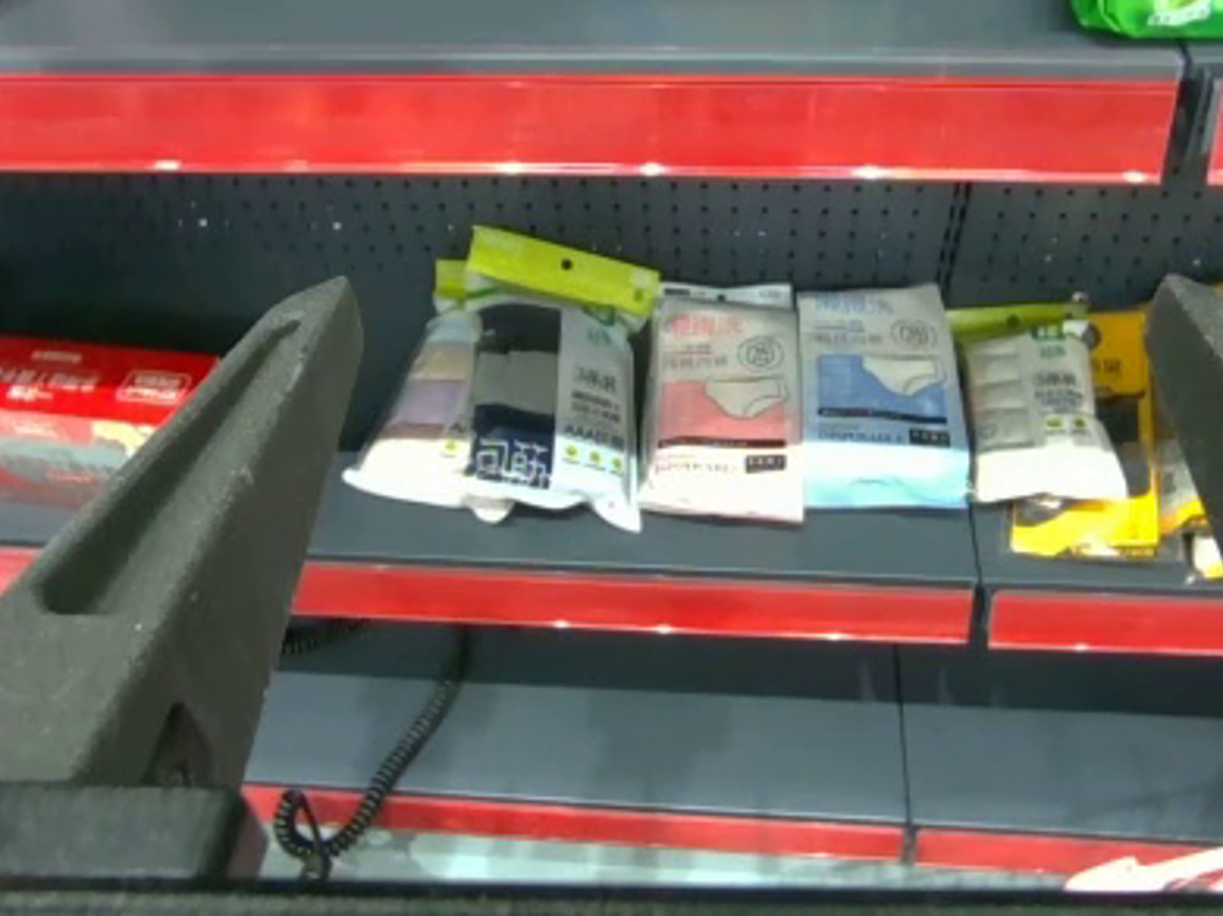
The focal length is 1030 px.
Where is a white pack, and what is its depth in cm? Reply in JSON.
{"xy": [722, 412], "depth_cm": 77.8}
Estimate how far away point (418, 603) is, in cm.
75.9
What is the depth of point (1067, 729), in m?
1.08
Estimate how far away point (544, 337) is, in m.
0.81
